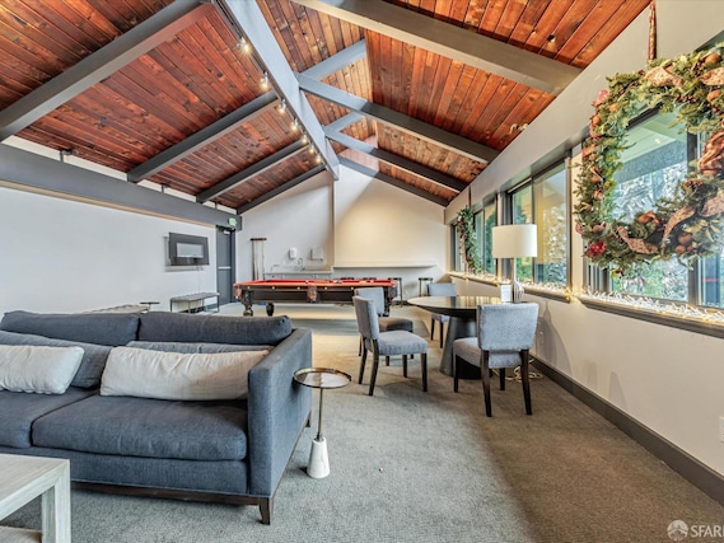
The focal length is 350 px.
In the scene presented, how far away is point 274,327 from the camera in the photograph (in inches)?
86.8

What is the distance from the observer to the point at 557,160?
3619 millimetres

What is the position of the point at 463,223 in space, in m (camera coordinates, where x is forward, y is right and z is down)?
(6.71, 1.90, -0.91)

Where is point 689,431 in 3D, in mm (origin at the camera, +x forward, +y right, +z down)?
(1914, 1703, 839)

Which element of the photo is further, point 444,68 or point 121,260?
point 121,260

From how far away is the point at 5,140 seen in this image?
3.81 m

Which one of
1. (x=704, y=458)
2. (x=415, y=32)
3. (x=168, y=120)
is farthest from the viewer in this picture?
(x=168, y=120)

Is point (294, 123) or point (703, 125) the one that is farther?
point (294, 123)

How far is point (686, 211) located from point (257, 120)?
6.00 metres

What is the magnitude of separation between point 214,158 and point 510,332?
20.5 ft

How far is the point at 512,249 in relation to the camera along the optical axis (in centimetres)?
325

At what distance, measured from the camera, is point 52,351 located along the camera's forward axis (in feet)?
6.57

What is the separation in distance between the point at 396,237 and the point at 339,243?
1550 millimetres

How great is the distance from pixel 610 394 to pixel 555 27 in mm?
2702

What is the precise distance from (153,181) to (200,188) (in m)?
1.32

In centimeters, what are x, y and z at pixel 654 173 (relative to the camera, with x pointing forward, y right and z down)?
(237, 190, -64)

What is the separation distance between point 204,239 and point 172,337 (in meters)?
6.68

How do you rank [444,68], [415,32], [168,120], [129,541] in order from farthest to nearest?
[168,120] > [444,68] > [415,32] > [129,541]

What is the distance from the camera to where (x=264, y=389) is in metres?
1.52

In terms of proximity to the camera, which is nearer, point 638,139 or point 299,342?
point 299,342

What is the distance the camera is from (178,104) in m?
4.66

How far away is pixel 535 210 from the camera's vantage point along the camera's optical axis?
14.4ft

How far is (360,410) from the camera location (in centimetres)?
277
